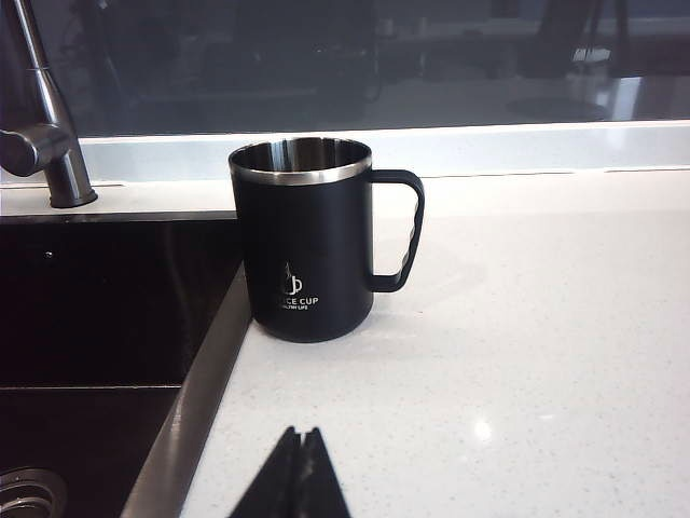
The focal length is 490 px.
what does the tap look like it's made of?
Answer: it looks like it's made of metal.
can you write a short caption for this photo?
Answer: a black mug standing on a counter beside a dark sink.
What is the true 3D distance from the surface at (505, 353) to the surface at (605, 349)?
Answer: 2.3 inches.
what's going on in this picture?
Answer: a black mug with a silver rim sits on a pale speckled counter next to a dark sink and tap, with the tips of a black gripper at the bottom edge.
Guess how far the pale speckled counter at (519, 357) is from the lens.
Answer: 11.1 inches.
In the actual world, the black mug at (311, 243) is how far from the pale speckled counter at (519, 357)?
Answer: 5.4 inches.
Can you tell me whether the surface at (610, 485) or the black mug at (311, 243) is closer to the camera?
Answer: The surface at (610, 485).
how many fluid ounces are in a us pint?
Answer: there are 16 us fluid ounces in a us pint.
